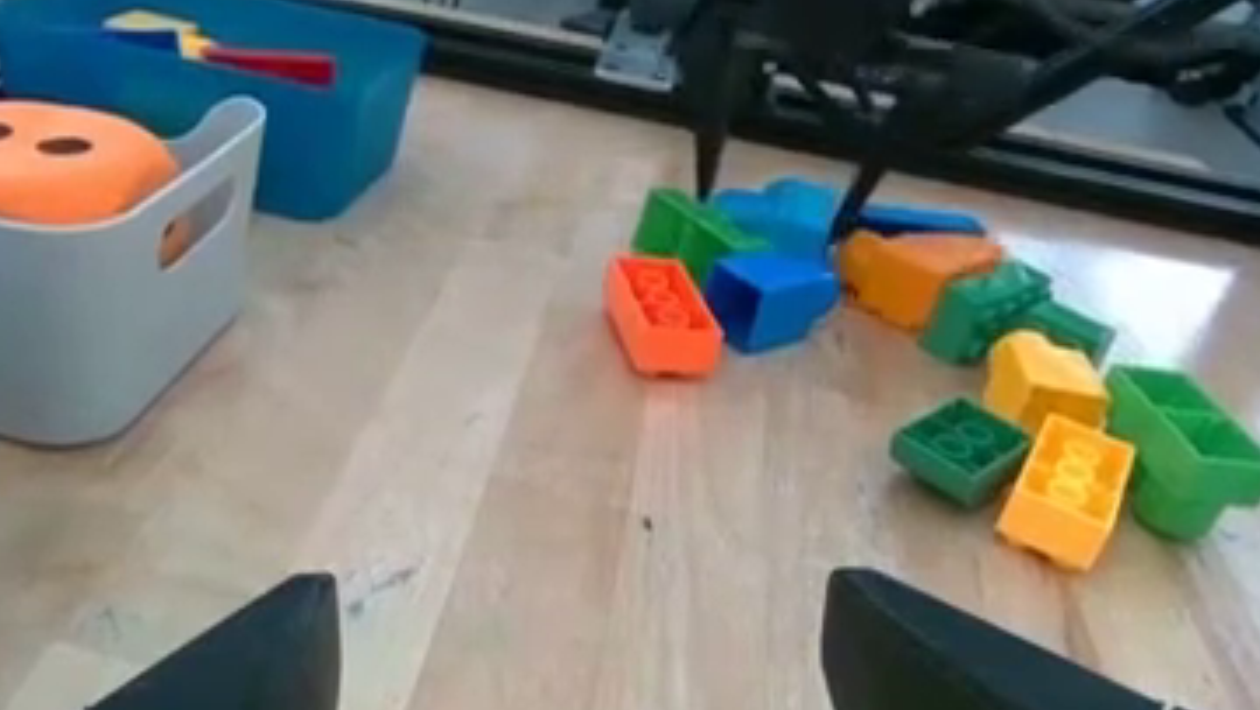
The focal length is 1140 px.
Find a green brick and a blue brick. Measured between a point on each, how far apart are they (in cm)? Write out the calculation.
Green brick: pixel (957, 449), depth ≈ 41.0 cm
Blue brick: pixel (768, 295), depth ≈ 47.2 cm
Difference in the image plane ≈ 8.1 cm
Depth difference = 47.2 - 41.0 = 6.2 cm
Total distance = √(difference in the image plane² + depth difference²) = √(8.1² + 6.2²) = 10.2 cm
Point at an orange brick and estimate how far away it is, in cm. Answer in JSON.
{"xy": [1065, 505], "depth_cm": 38.4}
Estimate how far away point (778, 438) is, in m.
0.44
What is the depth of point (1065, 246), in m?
0.64
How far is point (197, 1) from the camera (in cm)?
59.4
